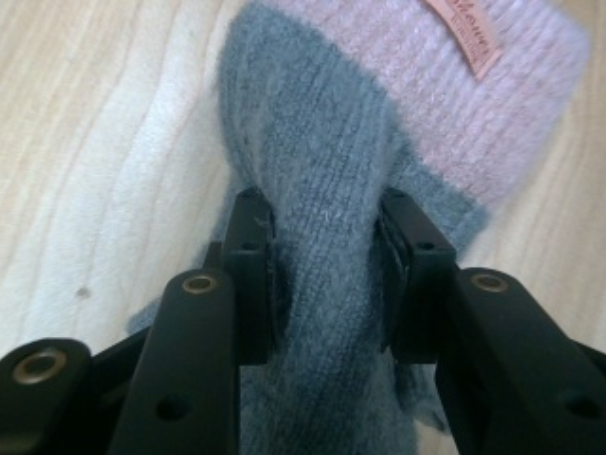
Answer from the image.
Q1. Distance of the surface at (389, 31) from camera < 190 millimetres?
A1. Yes.

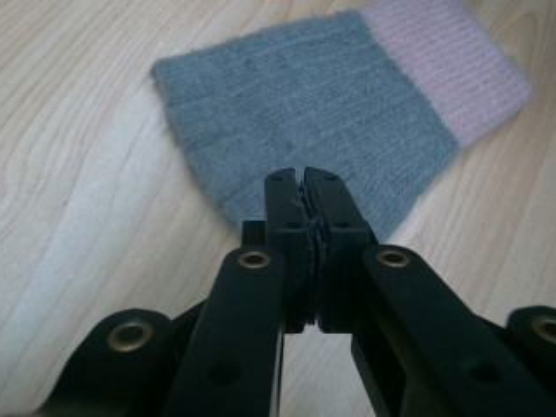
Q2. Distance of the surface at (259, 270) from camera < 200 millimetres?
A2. Yes.

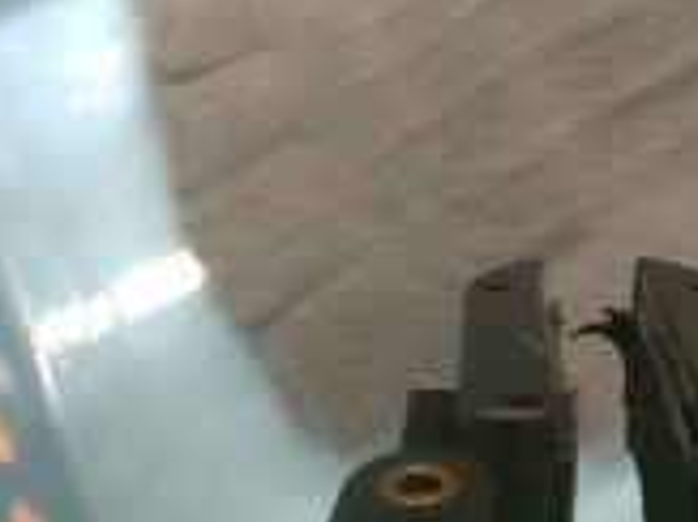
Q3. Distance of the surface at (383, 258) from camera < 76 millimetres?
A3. No.

